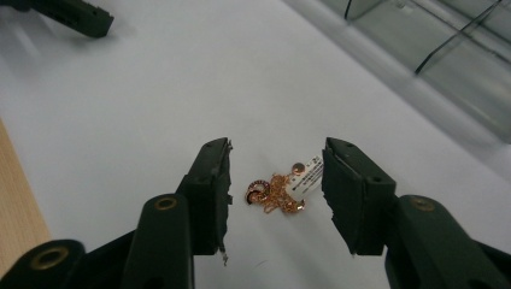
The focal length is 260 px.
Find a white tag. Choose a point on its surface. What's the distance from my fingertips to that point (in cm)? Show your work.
Where the fingertips would meet: at (275, 159), depth: about 11.2 cm
White tag: at (303, 184), depth: about 14.2 cm
Ahead = object depth - fingertip depth = 14.2 - 11.2 = 3.0 cm
Right of the fingertips: about 1.7 cm
Down from the fingertips: about 1.6 cm
Straight-line distance = sqrt(ahead^2 + right^2 + down^2) = sqrt(3.0^2 + 1.7^2 + 1.6^2) = 3.8 cm
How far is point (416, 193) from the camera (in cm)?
14.0
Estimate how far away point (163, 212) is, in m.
0.064
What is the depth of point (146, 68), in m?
0.180
